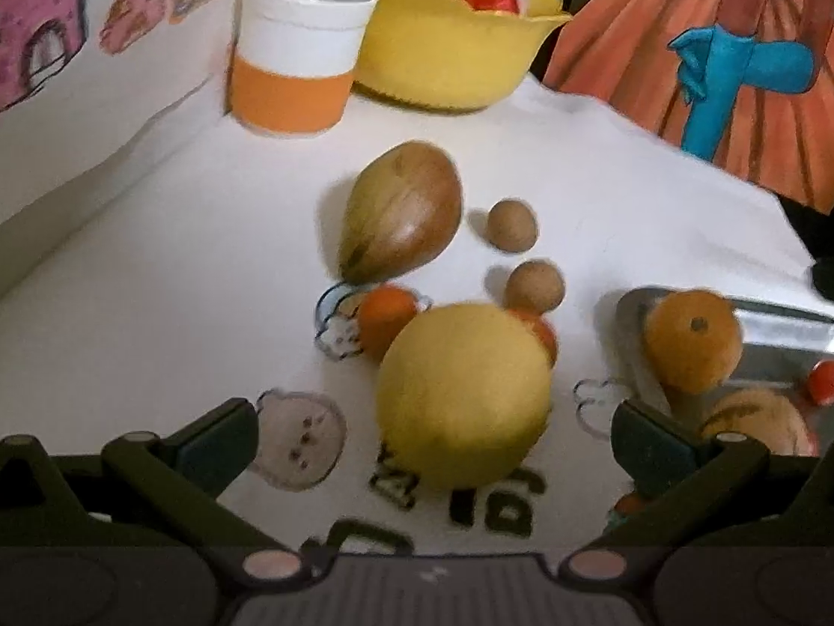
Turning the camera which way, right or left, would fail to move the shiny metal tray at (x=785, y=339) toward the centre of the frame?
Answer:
Left.
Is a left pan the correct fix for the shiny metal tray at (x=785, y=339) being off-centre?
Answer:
No.
